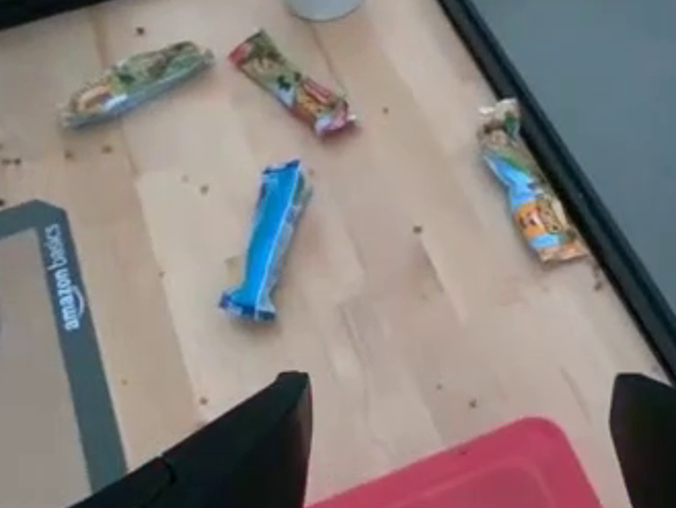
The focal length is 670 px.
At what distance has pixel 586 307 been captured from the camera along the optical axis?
455 mm

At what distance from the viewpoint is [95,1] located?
0.646m

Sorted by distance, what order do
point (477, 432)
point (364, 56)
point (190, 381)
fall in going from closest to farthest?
point (477, 432) < point (190, 381) < point (364, 56)

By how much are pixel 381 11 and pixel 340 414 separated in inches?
14.77

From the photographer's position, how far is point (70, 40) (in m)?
0.628

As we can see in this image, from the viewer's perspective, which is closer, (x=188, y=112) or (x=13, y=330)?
(x=13, y=330)

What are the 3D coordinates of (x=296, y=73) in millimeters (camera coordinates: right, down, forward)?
(-32, -146, 550)

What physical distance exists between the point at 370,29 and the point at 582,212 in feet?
0.856

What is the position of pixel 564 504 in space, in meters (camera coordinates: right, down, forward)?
(0.140, 0.155, 0.392)

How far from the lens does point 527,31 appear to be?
1.739 metres

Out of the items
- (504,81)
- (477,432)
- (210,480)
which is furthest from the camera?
(504,81)

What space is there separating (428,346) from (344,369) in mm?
60

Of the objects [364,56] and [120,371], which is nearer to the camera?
[120,371]

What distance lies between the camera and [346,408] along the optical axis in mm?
438

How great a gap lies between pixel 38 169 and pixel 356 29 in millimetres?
293

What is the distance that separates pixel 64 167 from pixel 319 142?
0.673 ft

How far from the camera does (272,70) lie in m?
0.565

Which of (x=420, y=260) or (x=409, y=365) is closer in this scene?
(x=409, y=365)

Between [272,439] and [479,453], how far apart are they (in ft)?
1.184

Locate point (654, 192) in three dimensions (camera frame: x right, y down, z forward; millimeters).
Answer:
(726, -142, 1468)

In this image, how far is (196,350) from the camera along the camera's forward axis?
1.537 feet

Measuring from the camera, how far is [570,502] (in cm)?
39.1

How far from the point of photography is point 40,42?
0.629 meters
